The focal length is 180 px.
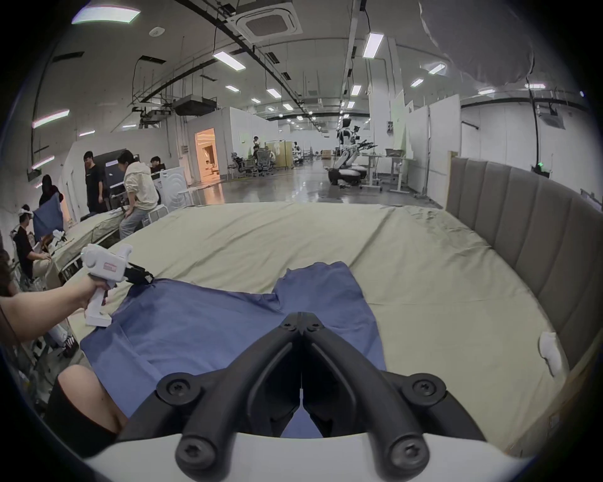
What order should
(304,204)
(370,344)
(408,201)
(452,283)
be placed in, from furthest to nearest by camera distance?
(408,201) > (304,204) > (452,283) > (370,344)

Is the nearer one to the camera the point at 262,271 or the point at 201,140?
the point at 262,271

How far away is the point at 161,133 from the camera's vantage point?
5.14 metres

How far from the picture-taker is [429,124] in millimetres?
2166

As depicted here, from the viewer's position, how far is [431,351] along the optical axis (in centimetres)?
21.9

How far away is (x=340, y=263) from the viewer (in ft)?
1.48

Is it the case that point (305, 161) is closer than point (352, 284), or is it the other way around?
point (352, 284)

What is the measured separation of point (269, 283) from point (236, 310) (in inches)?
4.10

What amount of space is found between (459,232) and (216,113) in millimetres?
8426

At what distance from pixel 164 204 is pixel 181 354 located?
112.27 inches

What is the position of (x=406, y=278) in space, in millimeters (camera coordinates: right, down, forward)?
(268, 94, 397)

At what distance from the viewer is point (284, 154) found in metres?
7.08

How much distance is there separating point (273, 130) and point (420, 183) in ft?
21.72

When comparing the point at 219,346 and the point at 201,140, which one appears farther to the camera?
the point at 201,140

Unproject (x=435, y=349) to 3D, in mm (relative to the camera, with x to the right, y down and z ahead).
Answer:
(237, 191, 219)

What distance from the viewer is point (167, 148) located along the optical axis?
5.65m

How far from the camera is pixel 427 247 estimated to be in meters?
0.52

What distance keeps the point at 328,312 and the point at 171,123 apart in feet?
29.68

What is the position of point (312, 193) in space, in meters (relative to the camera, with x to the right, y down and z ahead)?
(0.218, -0.944, 3.451)

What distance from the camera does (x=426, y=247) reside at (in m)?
0.52

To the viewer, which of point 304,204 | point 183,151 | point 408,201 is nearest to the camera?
point 304,204

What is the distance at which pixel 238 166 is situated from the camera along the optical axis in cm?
618.6

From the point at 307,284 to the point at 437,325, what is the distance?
297mm
